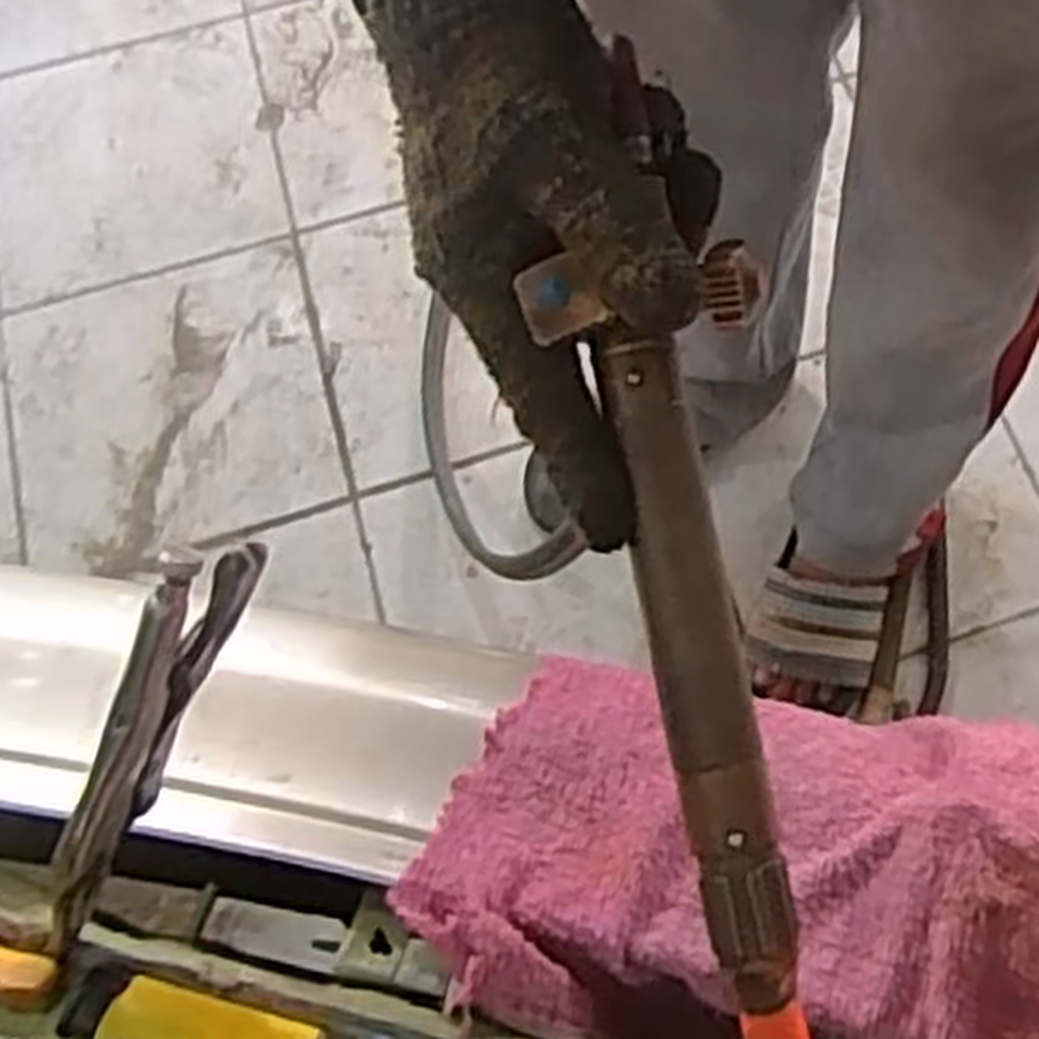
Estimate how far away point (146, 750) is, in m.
0.404
